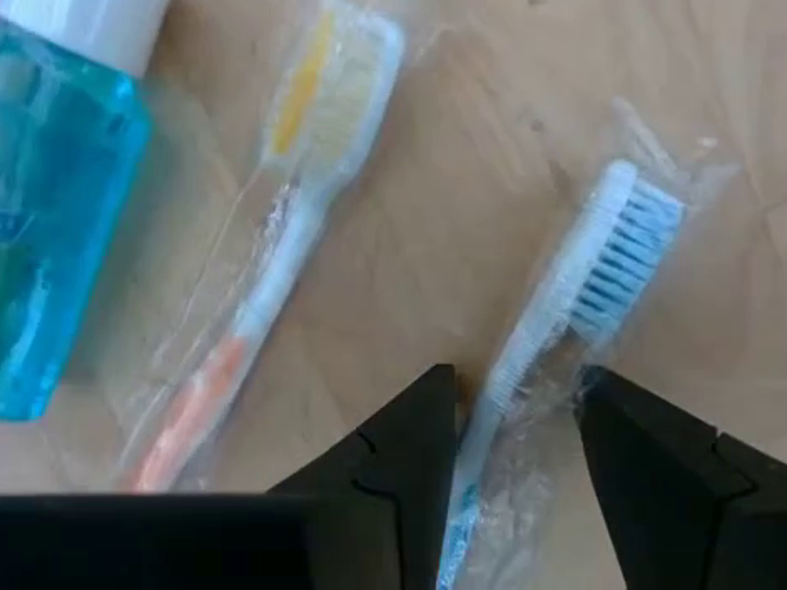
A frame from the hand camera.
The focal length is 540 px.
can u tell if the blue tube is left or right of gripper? left
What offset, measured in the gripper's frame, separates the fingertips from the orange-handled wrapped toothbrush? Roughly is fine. left: 50 mm, up: 22 mm and forward: 4 mm
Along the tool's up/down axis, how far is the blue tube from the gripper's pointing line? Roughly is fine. up: 34 mm
